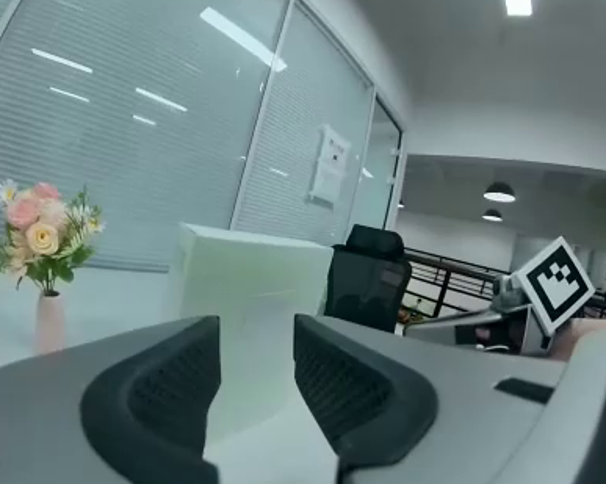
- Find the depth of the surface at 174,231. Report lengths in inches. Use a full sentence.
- In this image, the depth of the surface at 174,231 is roughly 36.0 inches.
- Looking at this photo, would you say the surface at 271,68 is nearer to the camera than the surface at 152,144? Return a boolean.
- false
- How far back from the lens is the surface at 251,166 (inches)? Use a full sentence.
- The distance from the camera to the surface at 251,166 is 44.4 inches.
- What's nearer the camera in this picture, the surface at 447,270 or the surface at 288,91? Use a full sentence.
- The nearer to the camera, of the surface at 447,270 and the surface at 288,91, is the surface at 288,91.
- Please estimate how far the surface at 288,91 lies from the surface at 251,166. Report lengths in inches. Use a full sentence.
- The distance separating the surface at 288,91 and the surface at 251,166 is roughly 20.5 inches.
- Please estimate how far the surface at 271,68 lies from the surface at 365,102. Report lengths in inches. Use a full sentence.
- The surface at 365,102 lies at a distance from the surface at 271,68 of about 44.6 inches.
